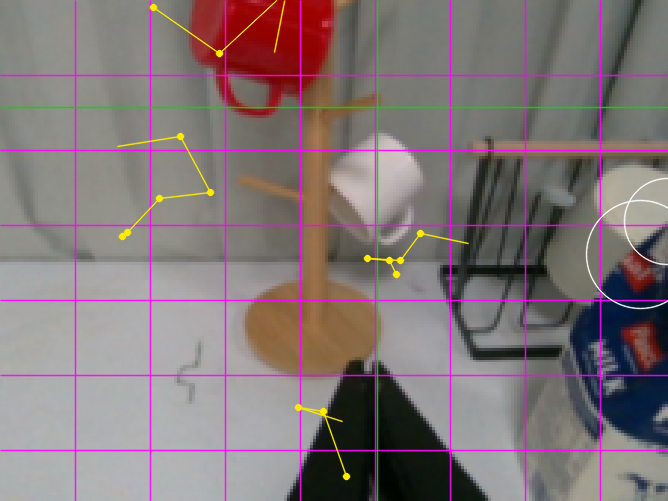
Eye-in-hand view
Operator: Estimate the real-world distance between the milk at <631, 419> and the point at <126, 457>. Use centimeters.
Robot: Around 32.2 cm, point to point.
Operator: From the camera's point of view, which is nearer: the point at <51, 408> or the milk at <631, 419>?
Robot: Closer: the milk at <631, 419>
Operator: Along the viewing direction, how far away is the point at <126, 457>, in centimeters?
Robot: I'd estimate 37.4 cm.
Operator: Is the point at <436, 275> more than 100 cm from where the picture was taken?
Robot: no
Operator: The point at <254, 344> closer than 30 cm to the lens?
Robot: no
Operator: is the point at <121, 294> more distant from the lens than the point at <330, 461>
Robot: yes
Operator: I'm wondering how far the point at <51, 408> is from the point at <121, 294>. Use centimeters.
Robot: Roughly 15.1 cm in a straight line.
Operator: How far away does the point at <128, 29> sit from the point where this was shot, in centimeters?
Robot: Close to 41.6 cm.
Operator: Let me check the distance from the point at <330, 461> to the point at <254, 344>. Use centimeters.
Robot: roughly 39.8 cm
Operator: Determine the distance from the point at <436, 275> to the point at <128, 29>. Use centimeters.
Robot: Approximately 38.1 cm.
